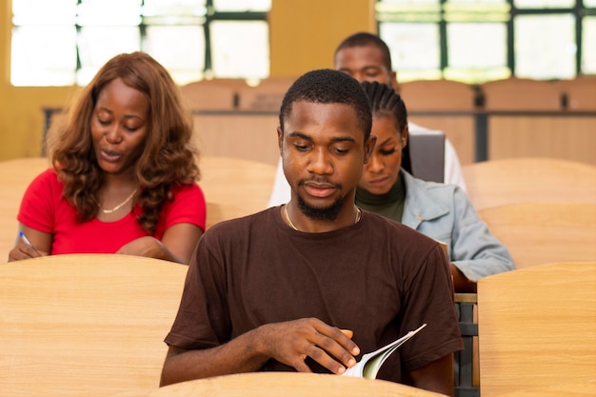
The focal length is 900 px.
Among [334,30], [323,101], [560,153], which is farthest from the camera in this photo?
[334,30]

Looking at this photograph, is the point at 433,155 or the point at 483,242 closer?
the point at 483,242

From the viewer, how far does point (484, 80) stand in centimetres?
817

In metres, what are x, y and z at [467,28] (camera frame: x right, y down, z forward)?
(1.56, -1.57, 8.30)

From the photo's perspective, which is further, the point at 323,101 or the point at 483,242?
the point at 483,242

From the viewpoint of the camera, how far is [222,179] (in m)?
3.28

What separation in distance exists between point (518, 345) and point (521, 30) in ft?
22.4

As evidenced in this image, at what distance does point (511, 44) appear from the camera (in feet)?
27.1

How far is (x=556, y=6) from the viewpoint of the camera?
8.27 metres

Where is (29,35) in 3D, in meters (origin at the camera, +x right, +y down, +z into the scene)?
(-2.51, -1.52, 8.44)

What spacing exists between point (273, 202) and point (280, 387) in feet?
5.71

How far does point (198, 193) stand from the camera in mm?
2678

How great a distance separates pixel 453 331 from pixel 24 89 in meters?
7.42

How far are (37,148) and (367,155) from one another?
6972 millimetres

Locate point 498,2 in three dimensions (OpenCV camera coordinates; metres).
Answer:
(1.84, -1.80, 8.30)

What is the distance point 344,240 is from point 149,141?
1131mm

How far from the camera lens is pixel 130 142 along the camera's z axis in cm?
264

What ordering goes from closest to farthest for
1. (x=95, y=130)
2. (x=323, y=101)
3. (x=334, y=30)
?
1. (x=323, y=101)
2. (x=95, y=130)
3. (x=334, y=30)

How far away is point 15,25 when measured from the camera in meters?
8.41

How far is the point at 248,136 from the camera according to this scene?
17.4ft

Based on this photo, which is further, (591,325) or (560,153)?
(560,153)

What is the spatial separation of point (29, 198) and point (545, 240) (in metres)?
1.51

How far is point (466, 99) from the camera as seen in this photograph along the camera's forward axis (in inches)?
244
